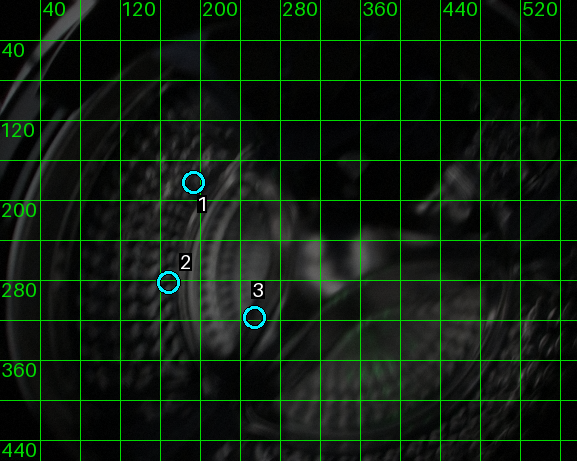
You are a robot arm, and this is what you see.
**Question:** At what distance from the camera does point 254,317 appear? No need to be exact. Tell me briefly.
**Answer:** Looks like 17 cm.

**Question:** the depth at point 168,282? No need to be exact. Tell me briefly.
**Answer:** Looks like 20 cm.

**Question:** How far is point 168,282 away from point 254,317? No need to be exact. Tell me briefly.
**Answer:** Just about 15 cm.

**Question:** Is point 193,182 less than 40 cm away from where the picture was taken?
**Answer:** Yep

